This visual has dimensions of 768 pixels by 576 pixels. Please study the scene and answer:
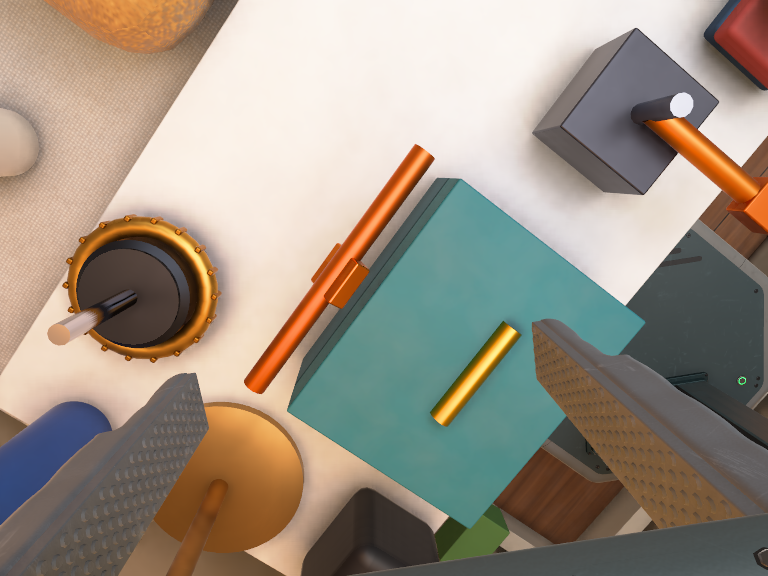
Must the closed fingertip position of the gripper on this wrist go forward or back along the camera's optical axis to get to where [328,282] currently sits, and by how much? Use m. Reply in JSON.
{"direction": "forward", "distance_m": 0.218}

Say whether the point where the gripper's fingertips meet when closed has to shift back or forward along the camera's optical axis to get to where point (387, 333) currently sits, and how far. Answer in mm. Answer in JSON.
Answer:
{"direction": "forward", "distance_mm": 231}

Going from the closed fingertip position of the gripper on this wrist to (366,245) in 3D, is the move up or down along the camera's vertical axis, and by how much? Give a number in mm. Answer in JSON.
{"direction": "up", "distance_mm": 68}

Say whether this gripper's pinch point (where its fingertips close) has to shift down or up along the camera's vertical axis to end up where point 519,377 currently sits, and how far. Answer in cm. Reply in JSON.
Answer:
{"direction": "down", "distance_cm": 4.2}

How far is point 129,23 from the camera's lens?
447 mm

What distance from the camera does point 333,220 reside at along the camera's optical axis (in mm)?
544

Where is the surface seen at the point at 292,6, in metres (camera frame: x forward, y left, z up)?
(0.501, 0.086, 0.266)

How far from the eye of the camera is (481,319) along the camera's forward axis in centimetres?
43.7

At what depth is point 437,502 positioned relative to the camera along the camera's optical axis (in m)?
0.471

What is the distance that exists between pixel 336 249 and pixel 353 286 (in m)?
0.038

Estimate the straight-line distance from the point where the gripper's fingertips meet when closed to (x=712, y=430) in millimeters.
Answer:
120

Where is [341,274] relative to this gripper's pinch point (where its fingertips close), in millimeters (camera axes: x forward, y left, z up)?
(215, 28, 45)

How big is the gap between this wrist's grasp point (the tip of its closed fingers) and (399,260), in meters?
0.227

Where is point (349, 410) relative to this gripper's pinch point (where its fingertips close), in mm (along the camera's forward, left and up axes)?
(244, 23, -70)

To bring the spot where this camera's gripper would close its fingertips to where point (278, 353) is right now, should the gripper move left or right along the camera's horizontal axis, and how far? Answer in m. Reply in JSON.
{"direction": "left", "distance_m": 0.080}

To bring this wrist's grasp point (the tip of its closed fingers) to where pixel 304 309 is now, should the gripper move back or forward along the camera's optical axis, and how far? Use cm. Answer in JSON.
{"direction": "forward", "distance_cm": 22.3}

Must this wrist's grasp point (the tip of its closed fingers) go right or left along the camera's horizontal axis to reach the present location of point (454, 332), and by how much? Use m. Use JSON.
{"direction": "right", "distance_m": 0.064}

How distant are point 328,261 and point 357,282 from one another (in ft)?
0.114

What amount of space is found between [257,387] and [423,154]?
23.1 cm

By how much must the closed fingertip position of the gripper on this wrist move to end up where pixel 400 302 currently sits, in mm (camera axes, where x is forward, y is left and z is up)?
(226, -19, 22)
